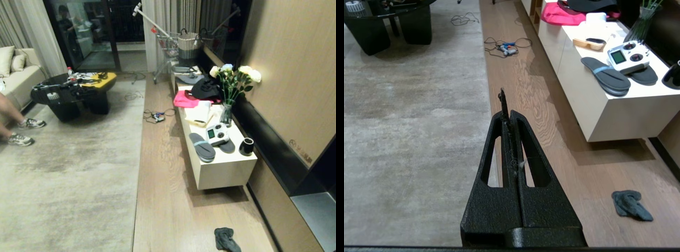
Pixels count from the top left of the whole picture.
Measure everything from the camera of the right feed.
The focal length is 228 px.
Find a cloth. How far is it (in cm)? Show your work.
Position in the image: (630, 204)
Edge pixels: (630, 217), (636, 191)
Apparent size = sqrt((636 - 630)**2 + (217 - 191)**2) = 27 px
Physical size ~ 12.1 cm
Depth = focal length * physical size / apparent size = 228 * 12.1 / 27 = 102.2 cm
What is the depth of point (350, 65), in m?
1.82
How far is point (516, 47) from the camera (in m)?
1.97
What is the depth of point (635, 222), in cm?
99.4
